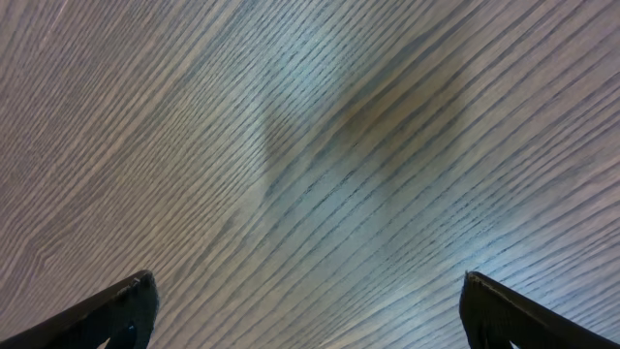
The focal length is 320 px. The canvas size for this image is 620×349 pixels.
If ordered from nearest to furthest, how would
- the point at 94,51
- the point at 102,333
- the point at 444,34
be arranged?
the point at 102,333
the point at 444,34
the point at 94,51

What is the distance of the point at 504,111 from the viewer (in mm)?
179

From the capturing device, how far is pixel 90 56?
207 mm

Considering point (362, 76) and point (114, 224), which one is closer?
point (362, 76)

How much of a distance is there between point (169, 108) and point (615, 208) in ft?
0.930

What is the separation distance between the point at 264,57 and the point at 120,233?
17.5cm

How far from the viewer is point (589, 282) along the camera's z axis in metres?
0.199

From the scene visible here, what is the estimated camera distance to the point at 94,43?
0.204 meters

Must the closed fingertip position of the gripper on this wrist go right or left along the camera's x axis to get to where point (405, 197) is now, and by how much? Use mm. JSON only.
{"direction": "right", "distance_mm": 63}

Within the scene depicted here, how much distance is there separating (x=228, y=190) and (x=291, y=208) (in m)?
0.046

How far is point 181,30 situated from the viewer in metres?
0.194

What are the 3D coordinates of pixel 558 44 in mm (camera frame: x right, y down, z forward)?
(134, -69, 167)

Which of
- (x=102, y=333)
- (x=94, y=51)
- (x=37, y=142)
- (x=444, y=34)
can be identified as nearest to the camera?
(x=102, y=333)

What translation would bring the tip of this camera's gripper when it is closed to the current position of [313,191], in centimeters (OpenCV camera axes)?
(0.4, -2.3, 11.5)

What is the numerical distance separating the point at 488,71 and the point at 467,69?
12 mm

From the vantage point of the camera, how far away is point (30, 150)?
23.4 cm

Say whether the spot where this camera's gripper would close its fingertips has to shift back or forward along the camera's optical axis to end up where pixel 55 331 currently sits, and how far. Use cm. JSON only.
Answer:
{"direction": "back", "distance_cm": 3.5}

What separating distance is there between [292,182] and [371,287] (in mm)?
94

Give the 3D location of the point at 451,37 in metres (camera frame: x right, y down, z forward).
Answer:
(0.080, -0.075, 0.173)

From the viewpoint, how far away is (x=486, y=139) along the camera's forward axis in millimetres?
185

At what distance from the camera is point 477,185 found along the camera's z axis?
19.3 cm

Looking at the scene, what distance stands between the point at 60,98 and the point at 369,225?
0.232 meters

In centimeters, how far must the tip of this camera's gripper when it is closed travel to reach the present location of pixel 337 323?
16.3

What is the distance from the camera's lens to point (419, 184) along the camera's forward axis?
0.198 meters

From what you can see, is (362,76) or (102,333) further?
(362,76)

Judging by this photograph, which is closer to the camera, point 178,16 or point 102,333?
point 102,333

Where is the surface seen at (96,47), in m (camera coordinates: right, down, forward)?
(-0.139, -0.082, 0.205)
